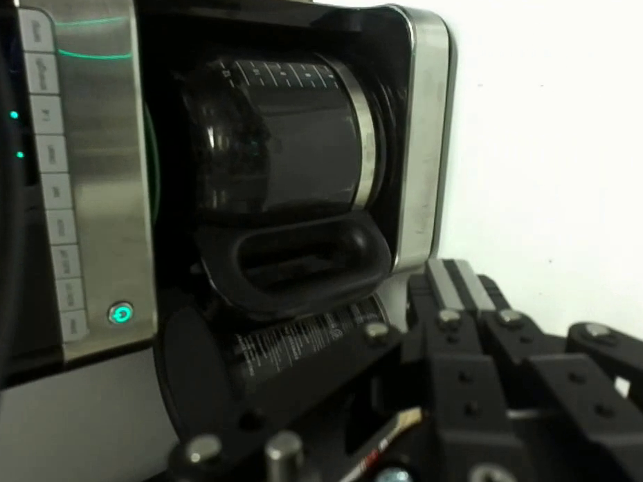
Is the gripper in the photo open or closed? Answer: The gripper appears to be closed.
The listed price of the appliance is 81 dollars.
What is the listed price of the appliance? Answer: 81 dollars
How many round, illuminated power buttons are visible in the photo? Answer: There is one round, illuminated power button.
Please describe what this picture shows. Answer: The picture shows a sideways view of a black and silver coffee maker holding a carafe with a black handle, with a dark cylindrical object bearing white print beside it and a black robotic gripper in the foreground.
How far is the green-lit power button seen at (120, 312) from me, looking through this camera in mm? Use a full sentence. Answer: Looking through the camera, the green-lit power button seen at (120, 312) is about 265mm away.
